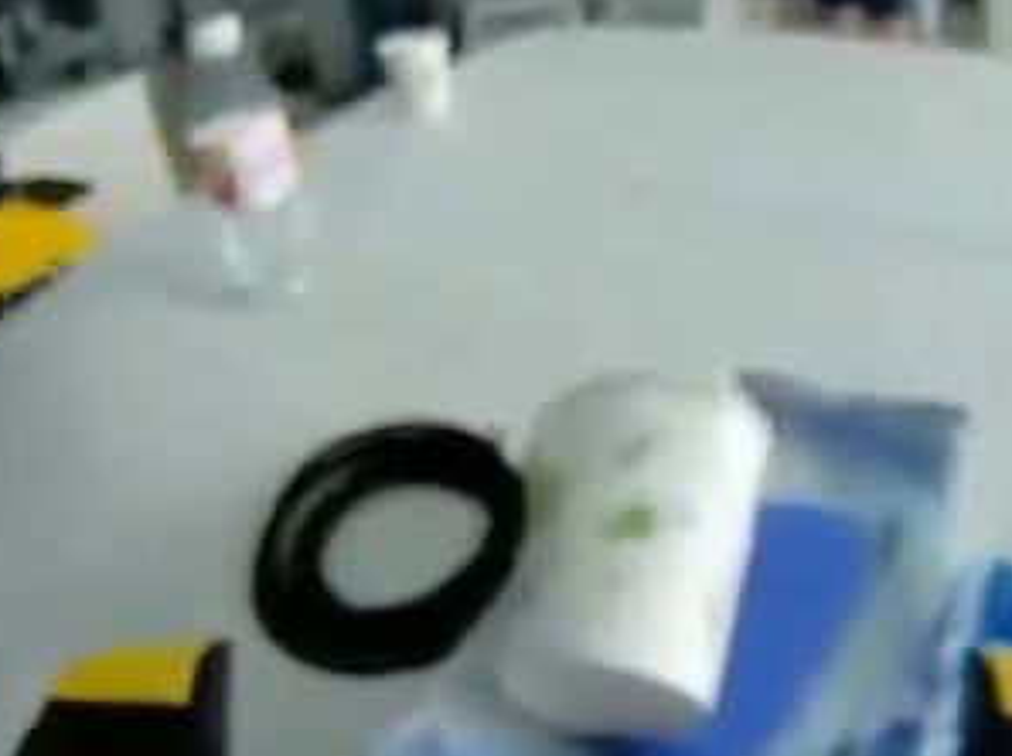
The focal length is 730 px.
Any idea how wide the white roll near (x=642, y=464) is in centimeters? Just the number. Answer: 5
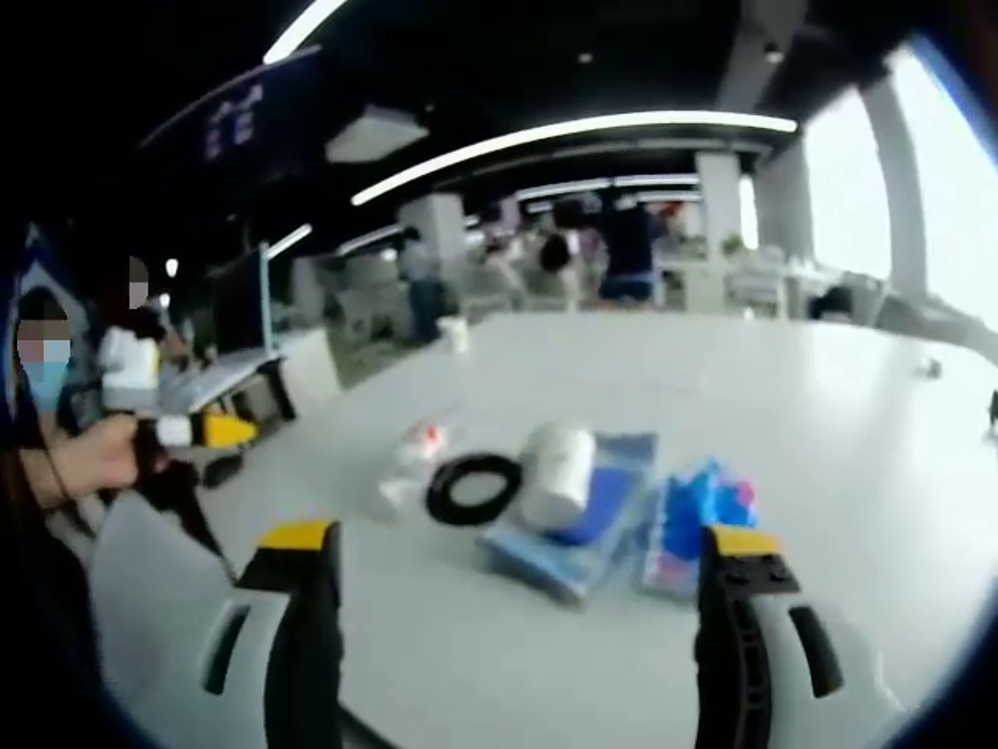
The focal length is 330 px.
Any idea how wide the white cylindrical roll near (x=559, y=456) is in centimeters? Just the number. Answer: 5
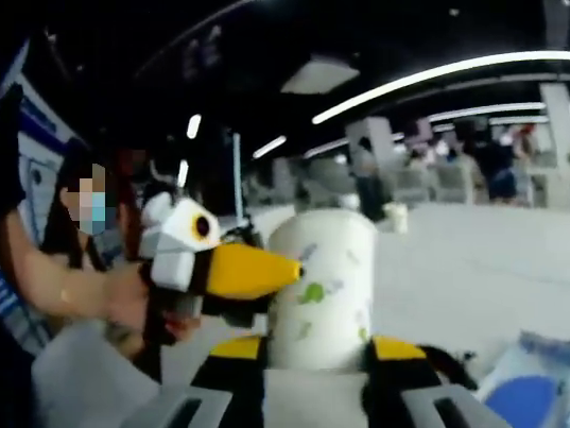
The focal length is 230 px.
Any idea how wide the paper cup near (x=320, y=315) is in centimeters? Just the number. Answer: 4
